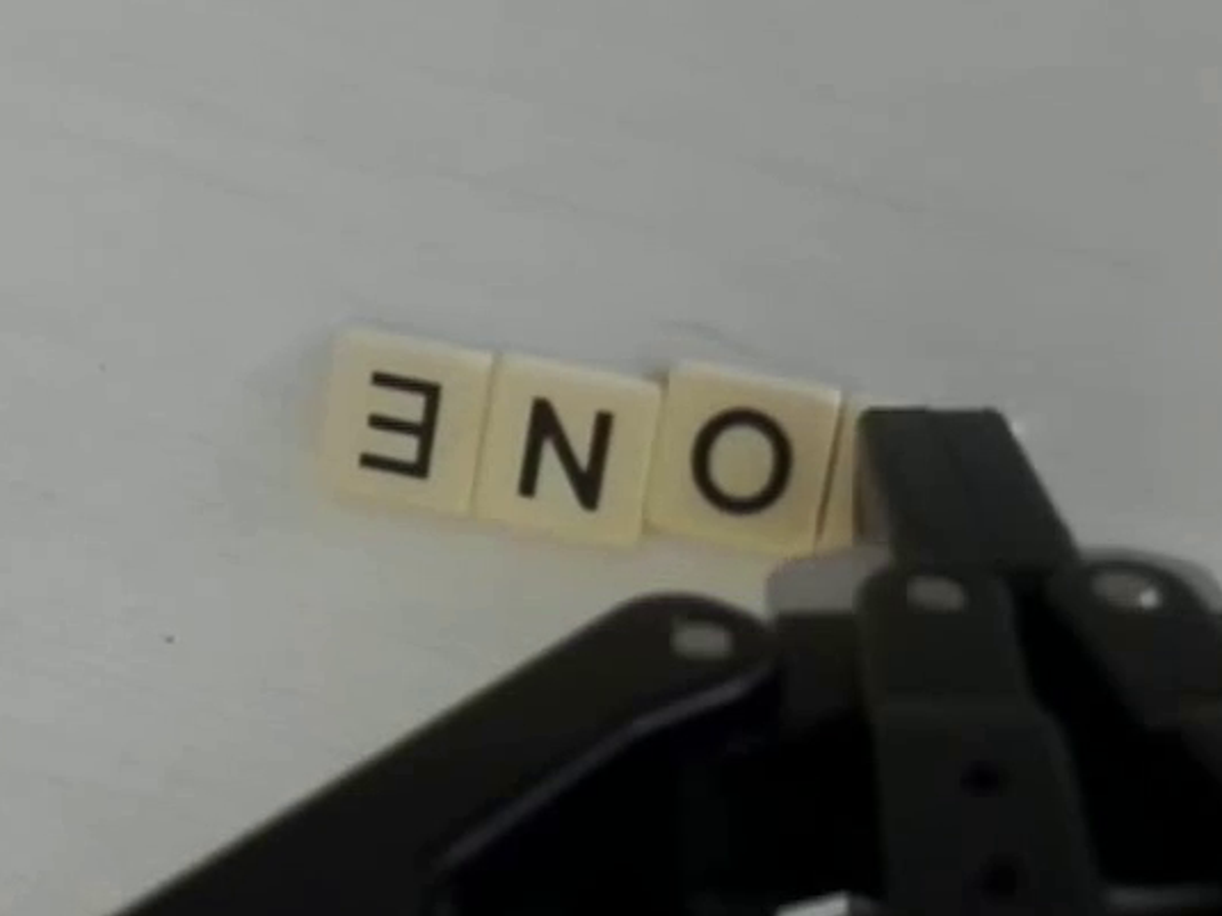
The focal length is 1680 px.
required jaw opening for the bar-marked tile seen at (x=405, y=387)	1.8 centimetres
distance from camera to the bar-marked tile seen at (x=405, y=387)	18.9 centimetres
